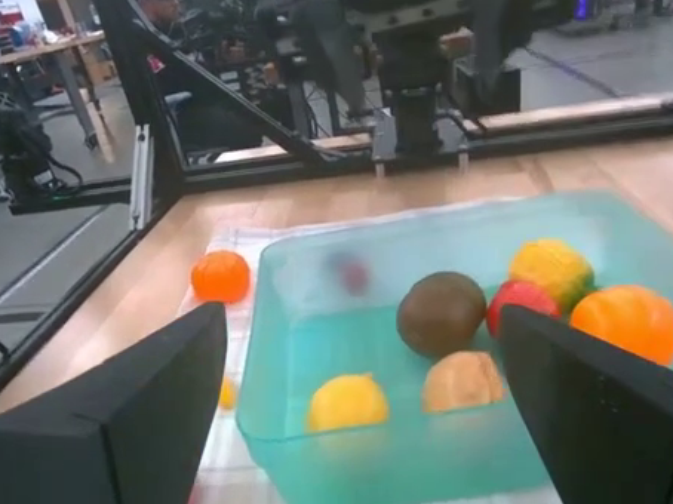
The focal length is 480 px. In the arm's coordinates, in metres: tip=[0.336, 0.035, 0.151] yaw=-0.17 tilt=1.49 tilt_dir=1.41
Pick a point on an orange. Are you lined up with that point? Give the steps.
Orange: pixel (623, 313)
Spot straight below the gripper: below the image
Error right in the image ~ 0.136 m
Error up in the image ~ 0.127 m
Image right, in the arm's axes = (cos(yaw), sin(yaw)) = (cos(-0.17), sin(-0.17)) = (0.986, -0.169)
Image up, in the arm's axes = (-sin(yaw), cos(yaw)) = (0.169, 0.986)
Move = error right * image right + error up * image up = 0.136 * (0.986, -0.169) + 0.127 * (0.169, 0.986) = (0.156, 0.102) m
Goal = tip + move = (0.336, 0.035) + (0.156, 0.102) = (0.492, 0.137) m
Length of the move = sqrt(0.156**2 + 0.102**2) = 0.186 m
Lined up (within 0.02 m)? 0.186 >= 0.02, so no
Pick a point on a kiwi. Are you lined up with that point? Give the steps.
Kiwi: pixel (441, 312)
Spot straight below the gripper: below the image
Error right in the image ~ 0.045 m
Error up in the image ~ 0.162 m
Image right, in the arm's axes = (cos(yaw), sin(yaw)) = (cos(-0.17), sin(-0.17)) = (0.986, -0.169)
Image up, in the arm's axes = (-sin(yaw), cos(yaw)) = (0.169, 0.986)
Move = error right * image right + error up * image up = 0.045 * (0.986, -0.169) + 0.162 * (0.169, 0.986) = (0.072, 0.152) m
Goal = tip + move = (0.336, 0.035) + (0.072, 0.152) = (0.408, 0.187) m
Length of the move = sqrt(0.072**2 + 0.152**2) = 0.168 m
Lined up (within 0.02 m)? 0.168 >= 0.02, so no
